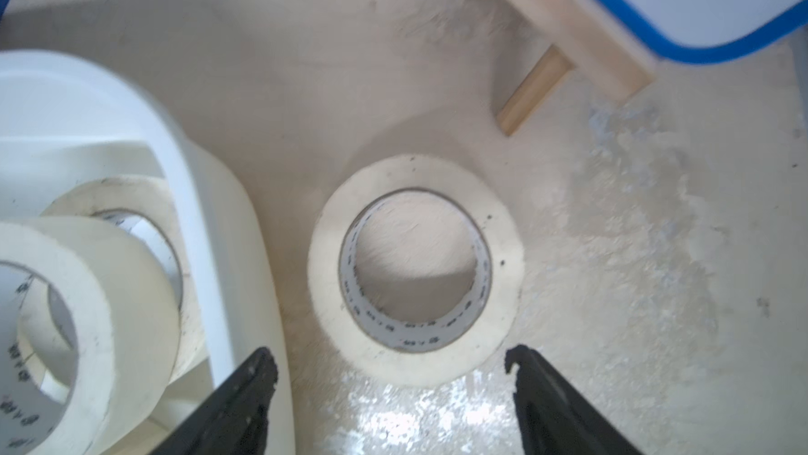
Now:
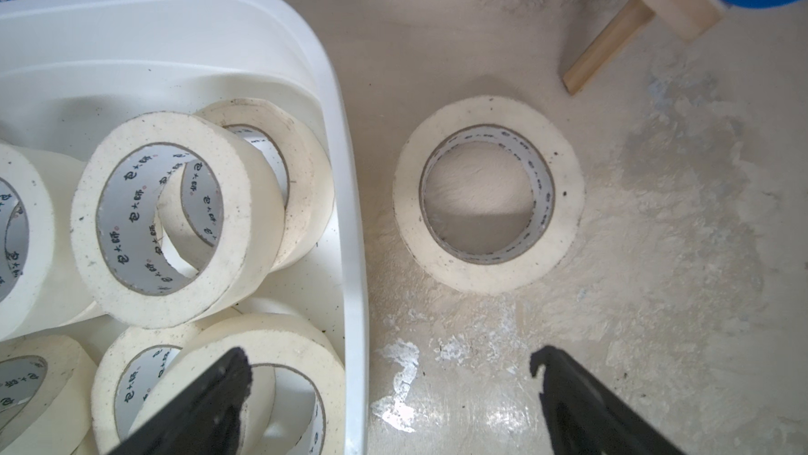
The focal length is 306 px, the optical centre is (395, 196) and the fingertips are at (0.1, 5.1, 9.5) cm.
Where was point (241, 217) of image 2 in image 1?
[101, 352]
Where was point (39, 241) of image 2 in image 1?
out of view
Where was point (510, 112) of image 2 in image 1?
[435, 173]
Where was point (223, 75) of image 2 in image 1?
[94, 145]
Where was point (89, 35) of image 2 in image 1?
out of view
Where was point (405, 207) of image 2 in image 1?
[323, 294]
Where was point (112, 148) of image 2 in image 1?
out of view
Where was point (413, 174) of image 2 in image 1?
[331, 253]
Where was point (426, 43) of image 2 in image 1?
[342, 84]
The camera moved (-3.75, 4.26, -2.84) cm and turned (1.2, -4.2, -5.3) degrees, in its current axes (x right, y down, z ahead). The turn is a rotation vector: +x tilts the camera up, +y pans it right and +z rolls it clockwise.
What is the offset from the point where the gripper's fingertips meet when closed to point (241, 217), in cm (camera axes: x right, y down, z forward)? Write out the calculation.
In image 1: (101, 352)
Lens distortion: small
Without the rotation = (101, 352) rotated by (-1.2, 4.2, 5.3) degrees = (127, 324)
Disparity in x = 127 − 241 = -114 px
Pixels from centre = 127 − 395 = -268 px
Depth = (focal length × move right − pixels from centre × move ahead) / disparity = (306 × (-3.75) − (-268) × (-2.84)) / (-114) = (-1147.5 − 761.12) / (-114) = -1908.62 / (-114) = 16.7 cm
Right of the camera = (x − centre x) × depth / focal length = (241 − 395) × 16.7 / 306 = -8.4 cm
Down from the camera = (y − centre y) × depth / focal length = (217 − 196) × 16.7 / 306 = 1.1 cm
From the fingertips = (right, down, depth) − fingertips = (-8.4, 1.1, 16.7) − (0.1, 5.1, 9.5) = (-8.5, -4.0, 7.2) cm
Is that point where the fingertips would close? no
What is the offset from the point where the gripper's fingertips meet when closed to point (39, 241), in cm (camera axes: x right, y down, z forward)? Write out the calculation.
In image 1: out of view, so can't triangulate
Depth ≈ 18.2 cm
Right of the camera ≈ -21.3 cm
Down from the camera ≈ 2.5 cm
From the fingertips = (right, down, depth) − fingertips = (-21.3, 2.5, 18.2) − (0.1, 5.1, 9.5) = (-21.4, -2.6, 8.7) cm
Is that point where the fingertips would close? no
